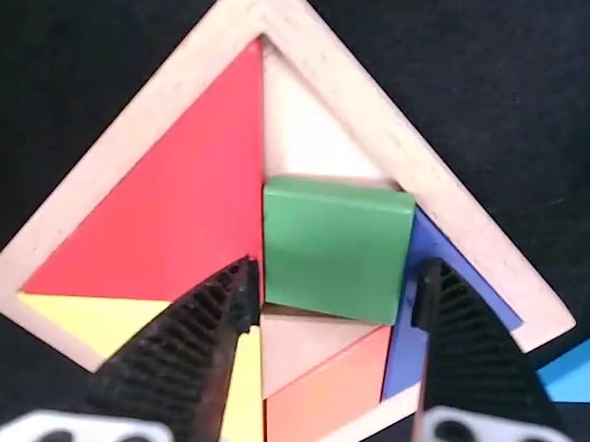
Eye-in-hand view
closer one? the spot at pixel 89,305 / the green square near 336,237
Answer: The green square near 336,237.
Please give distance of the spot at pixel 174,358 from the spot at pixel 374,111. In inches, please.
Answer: ~3 inches.
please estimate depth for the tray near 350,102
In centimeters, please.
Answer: ~11 centimeters.
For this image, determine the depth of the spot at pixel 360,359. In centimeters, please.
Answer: ~15 centimeters.
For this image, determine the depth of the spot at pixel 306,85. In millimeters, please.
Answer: ~113 millimeters.
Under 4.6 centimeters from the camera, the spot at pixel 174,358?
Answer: No.
